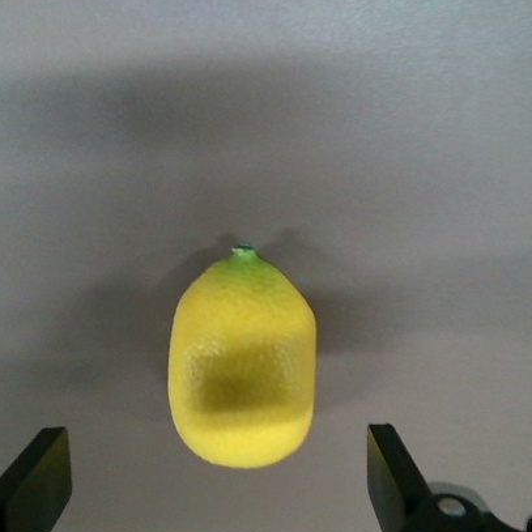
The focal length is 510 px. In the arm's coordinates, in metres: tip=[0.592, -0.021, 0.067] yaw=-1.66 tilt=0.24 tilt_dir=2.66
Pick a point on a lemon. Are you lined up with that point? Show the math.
Lemon: at (242, 350)
Going straight down, the gripper lands at: (226, 396)
Offset right in the image ≈ 0.006 m
Offset up in the image ≈ 0.017 m
Image right, in the arm's axes = (cos(yaw), sin(yaw)) = (cos(-1.66), sin(-1.66)) = (-0.089, -0.996)
Image up, in the arm's axes = (-sin(yaw), cos(yaw)) = (0.996, -0.089)
Move = offset right × image right + offset up × image up = 0.006 × (-0.089, -0.996) + 0.017 × (0.996, -0.089) = (0.016, -0.007) m
Target = tip + move = (0.592, -0.021) + (0.016, -0.007) = (0.608, -0.028) m
Distance to move = √(0.016² + (-0.007)²) = 0.017 m
Lined up (within 0.02 m)? 0.017 < 0.02, so yes
